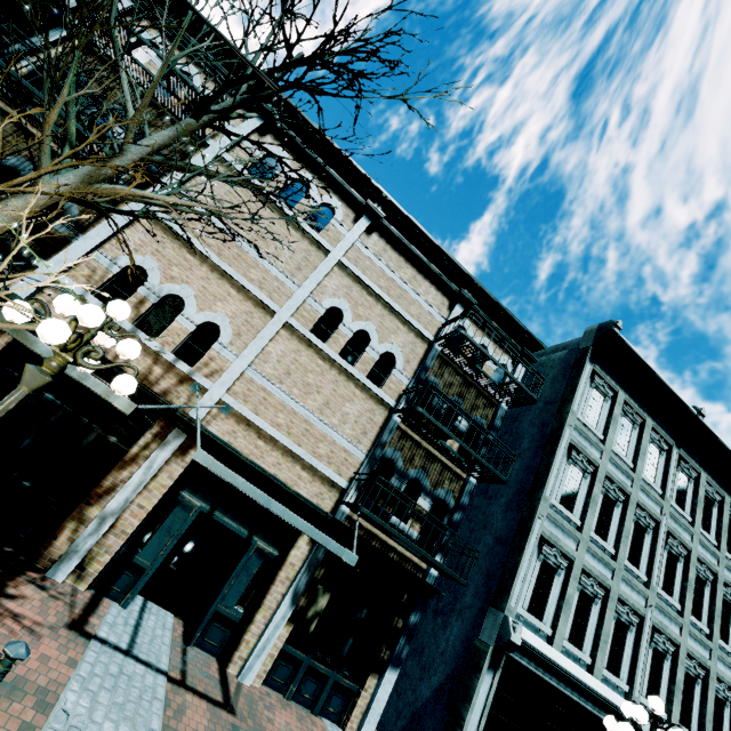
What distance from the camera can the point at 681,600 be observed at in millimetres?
11820

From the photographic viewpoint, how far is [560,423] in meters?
11.5

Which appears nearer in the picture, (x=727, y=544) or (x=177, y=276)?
(x=177, y=276)

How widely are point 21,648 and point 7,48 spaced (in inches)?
433

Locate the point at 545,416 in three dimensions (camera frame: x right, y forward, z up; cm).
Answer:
(606, 1232, -171)

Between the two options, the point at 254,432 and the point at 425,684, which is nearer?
the point at 254,432

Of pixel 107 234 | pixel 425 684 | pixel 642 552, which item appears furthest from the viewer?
pixel 642 552

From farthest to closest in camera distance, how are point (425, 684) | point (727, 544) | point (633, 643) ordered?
point (727, 544) > point (633, 643) > point (425, 684)

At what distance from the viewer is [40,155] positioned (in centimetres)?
414

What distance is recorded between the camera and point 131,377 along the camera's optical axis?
409 centimetres

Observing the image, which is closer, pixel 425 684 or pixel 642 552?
pixel 425 684

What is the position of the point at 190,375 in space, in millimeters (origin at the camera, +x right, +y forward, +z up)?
(-3860, 8047, -214)

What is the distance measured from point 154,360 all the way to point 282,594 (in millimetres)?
5765

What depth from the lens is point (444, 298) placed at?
38.7ft

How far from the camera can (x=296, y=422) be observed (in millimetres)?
8875

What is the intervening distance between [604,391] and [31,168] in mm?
16848

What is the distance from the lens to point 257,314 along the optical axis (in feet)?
29.8

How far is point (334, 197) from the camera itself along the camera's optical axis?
10836 mm

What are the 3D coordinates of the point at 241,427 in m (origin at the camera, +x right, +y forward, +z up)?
(-2.82, 8.32, -1.42)

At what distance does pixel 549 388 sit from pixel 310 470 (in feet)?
30.1

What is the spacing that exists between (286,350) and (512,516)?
26.3 ft

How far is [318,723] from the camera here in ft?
24.7

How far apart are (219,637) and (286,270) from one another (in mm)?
8406
